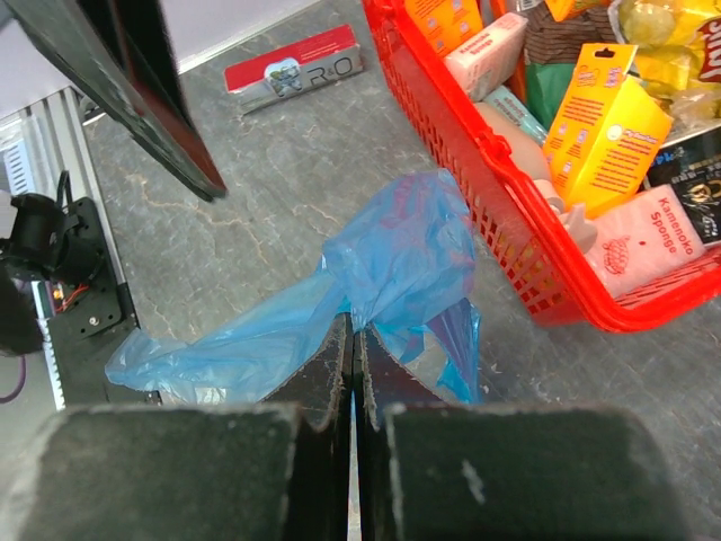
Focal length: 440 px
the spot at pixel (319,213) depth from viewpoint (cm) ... 57.1
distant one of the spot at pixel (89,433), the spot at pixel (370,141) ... spot at pixel (370,141)
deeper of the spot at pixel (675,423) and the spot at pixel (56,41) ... spot at pixel (675,423)
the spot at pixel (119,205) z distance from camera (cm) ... 62.1
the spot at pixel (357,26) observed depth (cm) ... 64.9
